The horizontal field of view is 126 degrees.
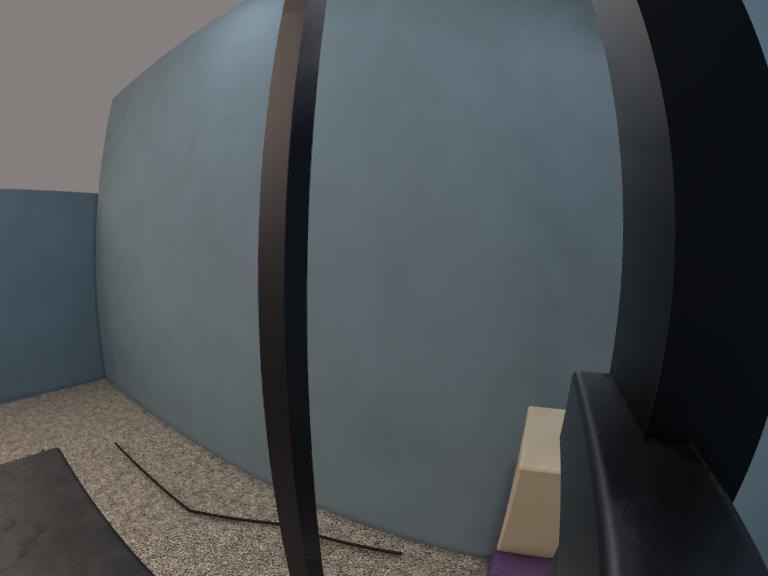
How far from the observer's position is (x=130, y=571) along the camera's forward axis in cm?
23.9

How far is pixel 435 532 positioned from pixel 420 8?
1887 mm

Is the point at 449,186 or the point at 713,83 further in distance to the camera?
the point at 449,186

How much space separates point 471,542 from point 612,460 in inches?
51.64

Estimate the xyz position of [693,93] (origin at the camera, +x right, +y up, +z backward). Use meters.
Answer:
(0.094, 0.059, -0.064)

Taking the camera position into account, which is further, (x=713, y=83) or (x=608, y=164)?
(x=608, y=164)

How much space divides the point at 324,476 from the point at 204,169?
1470 mm

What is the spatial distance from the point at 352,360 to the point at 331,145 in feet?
2.42

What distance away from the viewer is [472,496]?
3.280 feet

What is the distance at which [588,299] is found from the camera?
823mm

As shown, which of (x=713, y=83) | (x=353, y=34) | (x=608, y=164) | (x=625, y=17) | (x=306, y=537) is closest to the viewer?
(x=713, y=83)

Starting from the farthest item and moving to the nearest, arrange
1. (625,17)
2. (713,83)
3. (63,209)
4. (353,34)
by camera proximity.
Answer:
(63,209), (353,34), (625,17), (713,83)

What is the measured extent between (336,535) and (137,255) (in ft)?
6.28

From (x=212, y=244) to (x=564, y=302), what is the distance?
4.601 feet

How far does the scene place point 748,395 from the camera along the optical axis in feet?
0.20

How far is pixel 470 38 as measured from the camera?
0.88 metres

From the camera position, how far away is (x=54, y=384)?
6.056ft

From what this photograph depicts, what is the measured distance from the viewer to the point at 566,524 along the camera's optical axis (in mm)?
81

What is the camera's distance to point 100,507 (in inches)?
37.53

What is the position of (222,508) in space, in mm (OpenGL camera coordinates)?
(-702, -959, -1193)

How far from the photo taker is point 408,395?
107.3 cm

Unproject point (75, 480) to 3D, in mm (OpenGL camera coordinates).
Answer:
(-519, -324, -357)

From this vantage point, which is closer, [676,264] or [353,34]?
[676,264]
